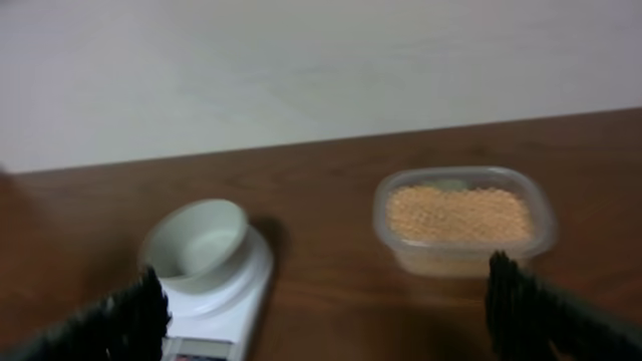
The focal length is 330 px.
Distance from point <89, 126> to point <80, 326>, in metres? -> 0.802m
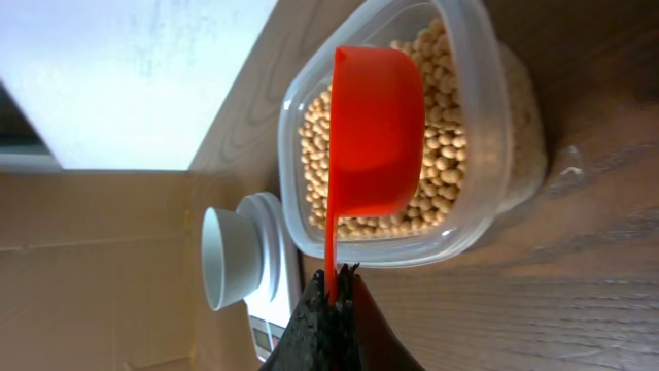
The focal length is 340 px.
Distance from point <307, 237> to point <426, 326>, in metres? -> 0.099m
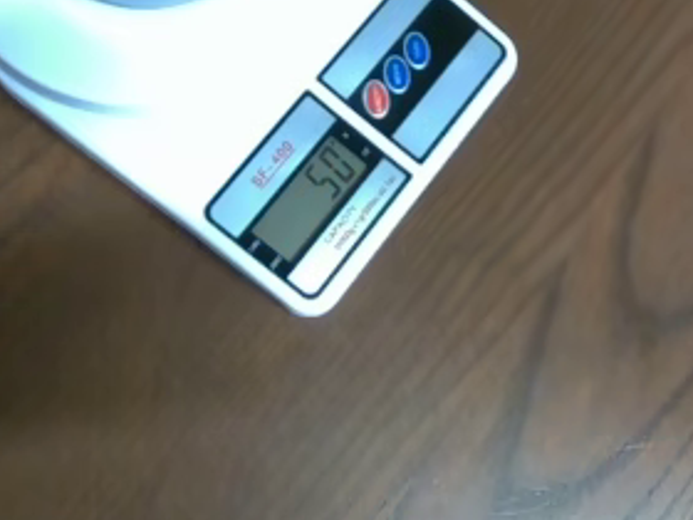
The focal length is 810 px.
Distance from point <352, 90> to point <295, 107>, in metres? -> 0.025m
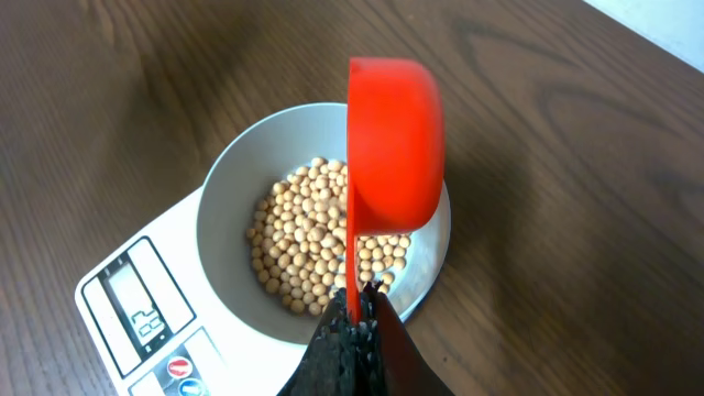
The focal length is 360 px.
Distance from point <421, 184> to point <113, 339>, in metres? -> 0.220m
